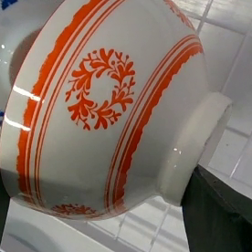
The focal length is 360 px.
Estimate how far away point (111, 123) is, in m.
0.12
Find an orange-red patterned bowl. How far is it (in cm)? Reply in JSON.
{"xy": [100, 99], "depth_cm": 11.5}
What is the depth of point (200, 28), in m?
0.25
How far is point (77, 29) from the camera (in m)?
0.11
